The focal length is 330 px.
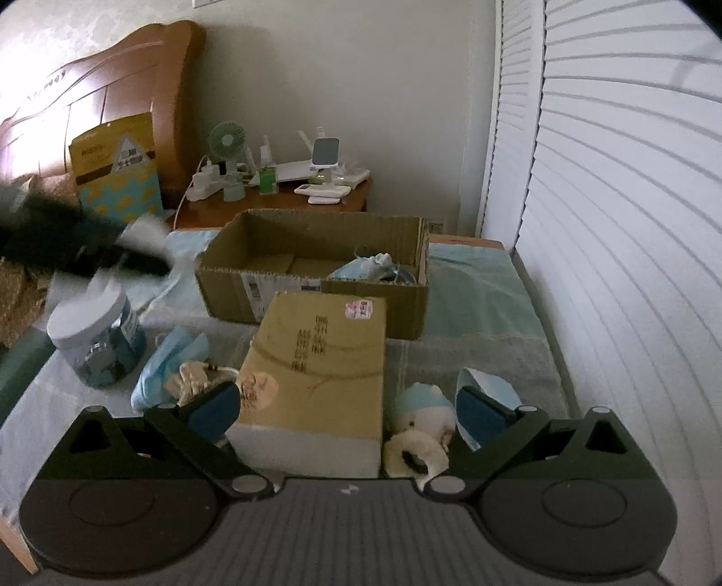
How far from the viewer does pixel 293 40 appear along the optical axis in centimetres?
73.1

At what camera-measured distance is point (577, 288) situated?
0.922 feet

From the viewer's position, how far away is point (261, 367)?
0.693ft

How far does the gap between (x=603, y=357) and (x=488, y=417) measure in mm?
199

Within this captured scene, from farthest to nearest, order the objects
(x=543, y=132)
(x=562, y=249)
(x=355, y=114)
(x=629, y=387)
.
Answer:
(x=355, y=114), (x=543, y=132), (x=562, y=249), (x=629, y=387)

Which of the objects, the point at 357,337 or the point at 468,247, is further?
the point at 468,247

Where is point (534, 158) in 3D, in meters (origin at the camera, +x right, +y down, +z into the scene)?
(0.265, -0.219, 0.398)

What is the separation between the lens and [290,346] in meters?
0.225

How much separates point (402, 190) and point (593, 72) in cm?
78.9

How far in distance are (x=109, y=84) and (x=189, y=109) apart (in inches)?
15.67

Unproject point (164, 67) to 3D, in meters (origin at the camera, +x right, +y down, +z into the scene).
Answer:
(-0.549, -0.716, 0.684)

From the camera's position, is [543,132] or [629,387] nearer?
[629,387]

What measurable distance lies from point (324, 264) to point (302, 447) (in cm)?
26.6

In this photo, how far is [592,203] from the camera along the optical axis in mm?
249

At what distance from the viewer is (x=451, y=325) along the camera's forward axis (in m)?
0.326

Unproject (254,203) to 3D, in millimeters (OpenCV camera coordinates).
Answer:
(-239, -266, 786)

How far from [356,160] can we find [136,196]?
0.652 metres

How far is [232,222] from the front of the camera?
0.376 meters

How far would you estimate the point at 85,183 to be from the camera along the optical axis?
0.634m

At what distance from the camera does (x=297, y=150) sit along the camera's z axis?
94.4 centimetres

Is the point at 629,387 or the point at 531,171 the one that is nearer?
the point at 629,387

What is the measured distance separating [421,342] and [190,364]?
0.674 feet

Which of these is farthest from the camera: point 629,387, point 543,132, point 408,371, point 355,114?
point 355,114
